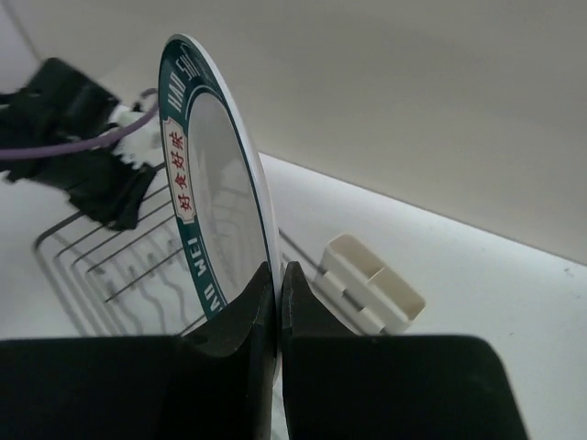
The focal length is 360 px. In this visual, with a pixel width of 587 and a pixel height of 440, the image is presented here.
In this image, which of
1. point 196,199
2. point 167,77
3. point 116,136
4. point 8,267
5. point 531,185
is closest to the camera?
point 167,77

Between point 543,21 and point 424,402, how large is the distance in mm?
456

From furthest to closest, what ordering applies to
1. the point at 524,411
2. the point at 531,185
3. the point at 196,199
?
the point at 531,185, the point at 524,411, the point at 196,199

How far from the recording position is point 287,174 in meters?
0.666

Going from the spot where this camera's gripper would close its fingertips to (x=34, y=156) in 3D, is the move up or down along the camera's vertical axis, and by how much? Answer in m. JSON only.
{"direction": "up", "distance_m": 0.078}

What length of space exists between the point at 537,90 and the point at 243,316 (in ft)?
1.518

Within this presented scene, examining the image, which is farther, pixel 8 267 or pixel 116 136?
pixel 8 267

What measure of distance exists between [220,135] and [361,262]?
0.330 metres

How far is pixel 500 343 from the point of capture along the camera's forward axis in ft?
1.670

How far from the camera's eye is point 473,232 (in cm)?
61.1

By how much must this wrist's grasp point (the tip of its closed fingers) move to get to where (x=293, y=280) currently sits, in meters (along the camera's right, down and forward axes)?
(0.005, 0.000, -0.032)

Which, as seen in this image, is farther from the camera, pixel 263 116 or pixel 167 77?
pixel 263 116

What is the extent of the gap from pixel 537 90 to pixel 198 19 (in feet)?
1.480

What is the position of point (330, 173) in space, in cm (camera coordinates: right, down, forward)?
(6.4, -8.9, 66.1)

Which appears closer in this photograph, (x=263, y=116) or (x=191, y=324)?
(x=191, y=324)

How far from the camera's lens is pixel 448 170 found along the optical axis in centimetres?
54.7

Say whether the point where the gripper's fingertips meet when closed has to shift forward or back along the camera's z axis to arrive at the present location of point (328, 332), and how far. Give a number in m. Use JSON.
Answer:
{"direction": "back", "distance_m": 0.071}

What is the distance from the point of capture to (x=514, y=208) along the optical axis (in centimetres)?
55.1

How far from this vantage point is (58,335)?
500 millimetres

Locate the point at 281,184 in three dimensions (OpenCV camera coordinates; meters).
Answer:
(-0.026, -0.068, 0.653)

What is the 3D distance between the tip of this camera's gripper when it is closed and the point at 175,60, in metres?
0.120

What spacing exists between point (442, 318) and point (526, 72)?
335 mm

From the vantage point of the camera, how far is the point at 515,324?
1.723 feet

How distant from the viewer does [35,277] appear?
1.793 ft

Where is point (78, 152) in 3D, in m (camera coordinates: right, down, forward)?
(-0.219, -0.071, 0.362)

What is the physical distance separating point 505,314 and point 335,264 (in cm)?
28.2

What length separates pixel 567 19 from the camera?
34.7 centimetres
